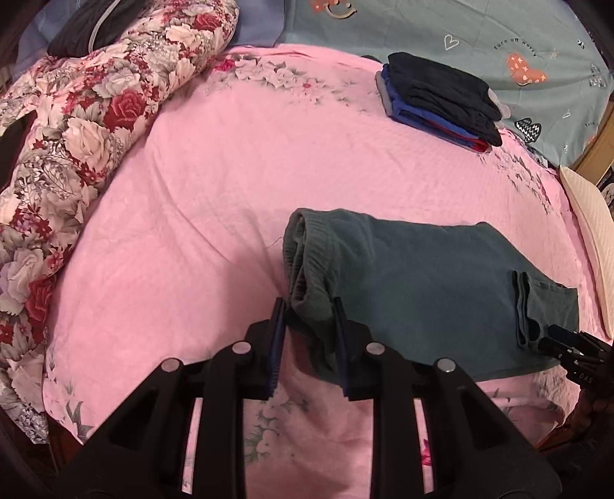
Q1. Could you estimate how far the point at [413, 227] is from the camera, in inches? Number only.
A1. 8.2

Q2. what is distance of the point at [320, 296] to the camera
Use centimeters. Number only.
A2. 11.3

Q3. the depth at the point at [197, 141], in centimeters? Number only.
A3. 25.1

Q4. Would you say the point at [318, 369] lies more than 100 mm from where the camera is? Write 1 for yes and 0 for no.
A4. 1

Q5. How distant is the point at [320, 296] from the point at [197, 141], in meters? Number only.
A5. 0.251

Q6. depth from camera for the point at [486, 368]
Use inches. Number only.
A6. 5.8

